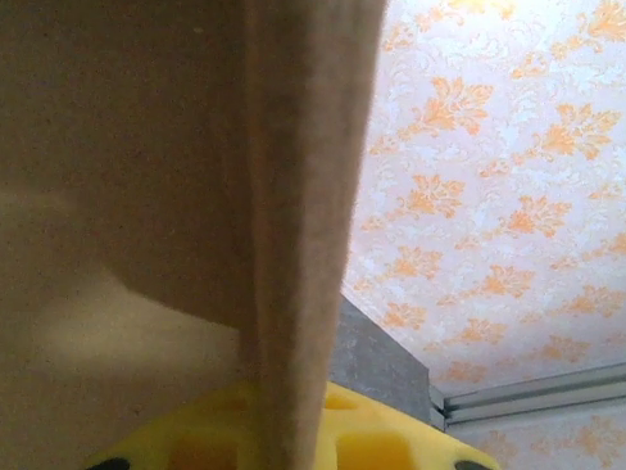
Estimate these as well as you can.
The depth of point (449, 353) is 64 cm.
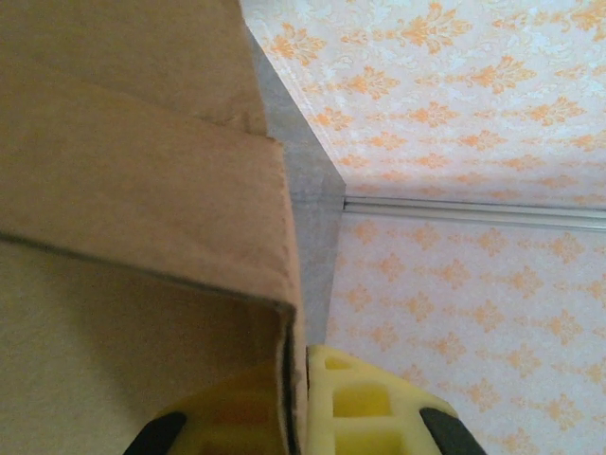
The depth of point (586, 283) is 65 cm.
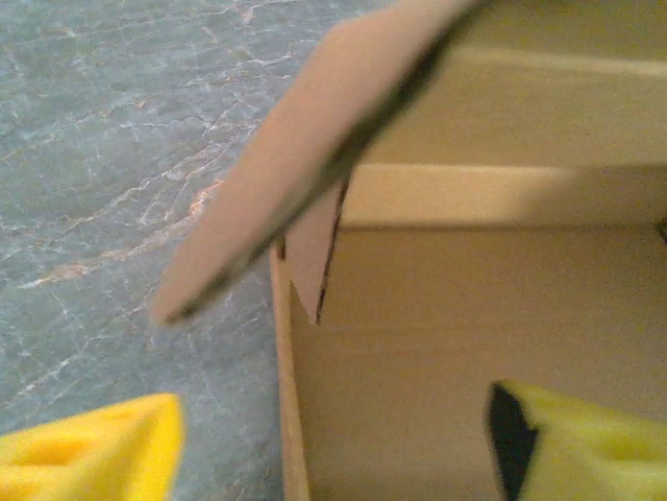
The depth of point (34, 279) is 21 cm.
